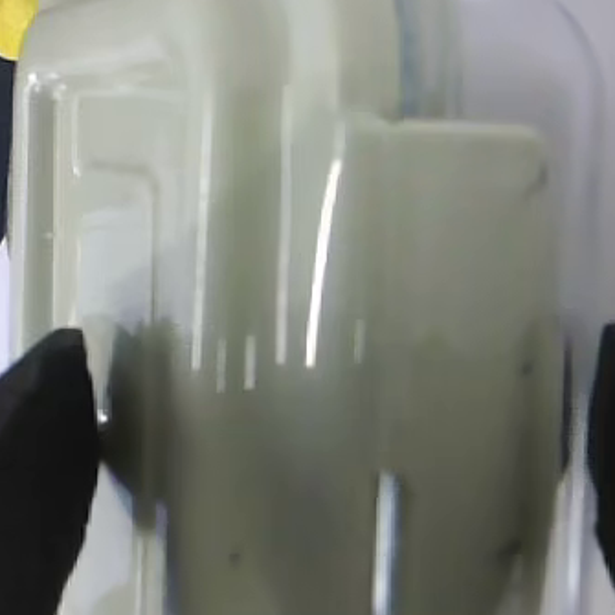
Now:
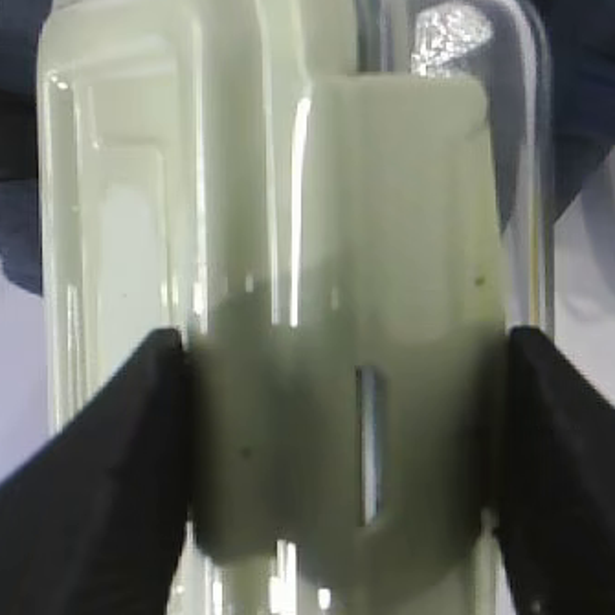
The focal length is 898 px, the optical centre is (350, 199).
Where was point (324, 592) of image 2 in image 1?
out of view
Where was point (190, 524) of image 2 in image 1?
on the gripper
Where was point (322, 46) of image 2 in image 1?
moved
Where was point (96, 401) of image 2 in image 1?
on the gripper
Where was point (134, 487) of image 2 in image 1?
on the gripper
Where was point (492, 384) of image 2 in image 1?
on the gripper
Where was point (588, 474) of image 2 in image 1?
on the gripper
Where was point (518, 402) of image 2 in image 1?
on the gripper
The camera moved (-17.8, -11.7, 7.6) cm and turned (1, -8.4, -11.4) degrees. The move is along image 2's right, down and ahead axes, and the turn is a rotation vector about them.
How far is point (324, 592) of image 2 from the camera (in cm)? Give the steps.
Match in image 1: out of view, so can't triangulate
Depth by eye ≈ 9.6 cm
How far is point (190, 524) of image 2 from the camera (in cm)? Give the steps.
Match in image 1: it moves with the camera, so can't triangulate
Depth by eye ≈ 10.7 cm
